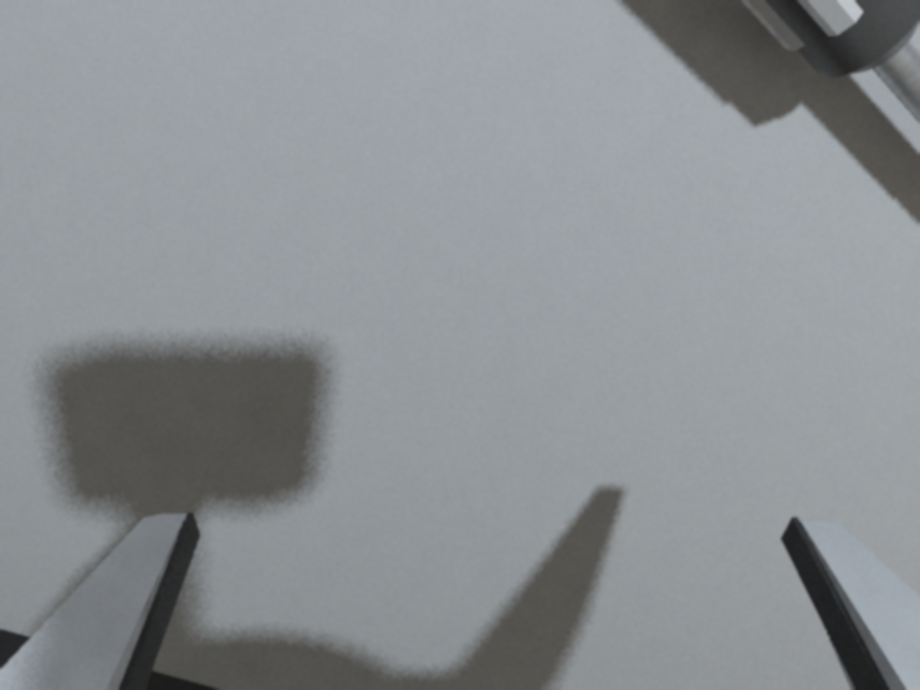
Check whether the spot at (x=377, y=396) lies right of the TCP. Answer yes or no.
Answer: no
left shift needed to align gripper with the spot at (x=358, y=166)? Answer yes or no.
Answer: yes
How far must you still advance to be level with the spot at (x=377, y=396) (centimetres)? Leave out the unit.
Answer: 4.5
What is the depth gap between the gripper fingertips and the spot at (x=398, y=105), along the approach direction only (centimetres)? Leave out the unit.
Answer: 4.5
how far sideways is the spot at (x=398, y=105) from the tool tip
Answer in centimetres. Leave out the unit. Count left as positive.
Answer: 1.5
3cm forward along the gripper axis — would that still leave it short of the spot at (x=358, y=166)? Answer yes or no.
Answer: yes
